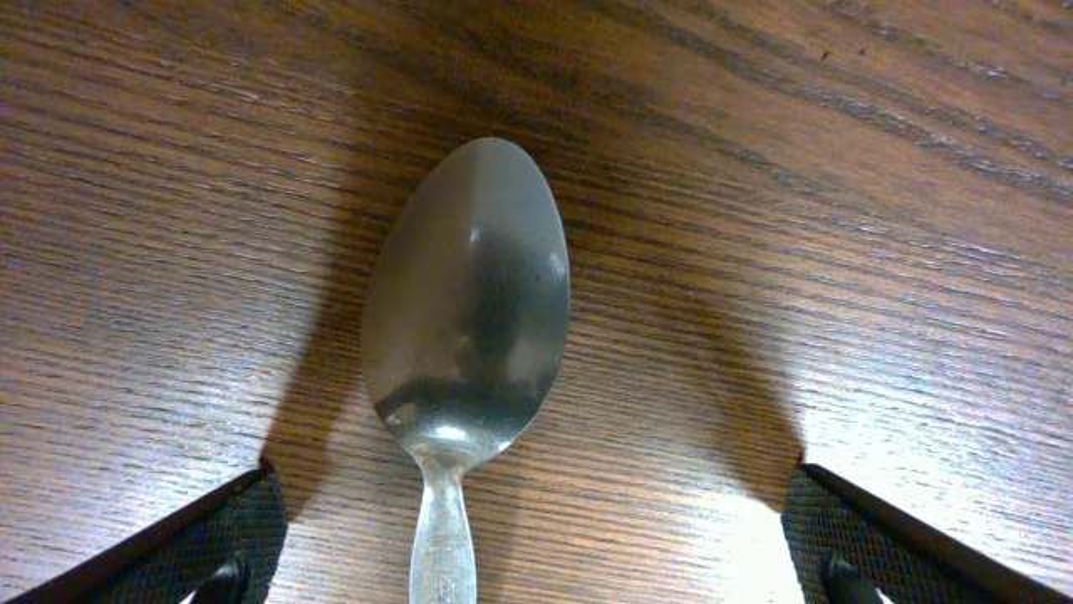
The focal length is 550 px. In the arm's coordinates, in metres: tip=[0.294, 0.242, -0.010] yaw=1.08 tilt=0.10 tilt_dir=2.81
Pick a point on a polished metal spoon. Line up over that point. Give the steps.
Polished metal spoon: pixel (466, 304)
Where the gripper would land: (533, 490)
Gap right in the picture ≈ -0.008 m
Gap up in the picture ≈ 0.041 m
Picture right, in the arm's axes = (cos(yaw), sin(yaw)) = (cos(1.08), sin(1.08)) = (0.471, 0.882)
Picture up, in the arm's axes = (-sin(yaw), cos(yaw)) = (-0.882, 0.471)
Move = gap right * picture right + gap up * picture up = -0.008 * (0.471, 0.882) + 0.041 * (-0.882, 0.471) = (-0.040, 0.012) m
Goal = tip + move = (0.294, 0.242) + (-0.040, 0.012) = (0.254, 0.254) m
Distance to move = sqrt((-0.040)^2 + 0.012^2) = 0.042 m
Lined up before the move (within 0.02 m)? 0.042 >= 0.02, so no
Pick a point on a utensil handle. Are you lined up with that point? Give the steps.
Utensil handle: pixel (441, 562)
Where the gripper would land: (533, 490)
Gap right in the picture ≈ -0.013 m
Gap up in the picture ≈ -0.003 m
Picture right, in the arm's axes = (cos(yaw), sin(yaw)) = (cos(1.08), sin(1.08)) = (0.471, 0.882)
Picture up, in the arm's axes = (-sin(yaw), cos(yaw)) = (-0.882, 0.471)
Move = gap right * picture right + gap up * picture up = -0.013 * (0.471, 0.882) + (-0.003) * (-0.882, 0.471) = (-0.003, -0.013) m
Goal = tip + move = (0.294, 0.242) + (-0.003, -0.013) = (0.291, 0.229) m
Distance to move = sqrt((-0.003)^2 + (-0.013)^2) = 0.013 m
Lined up (within 0.02 m)? 0.013 < 0.02, so yes
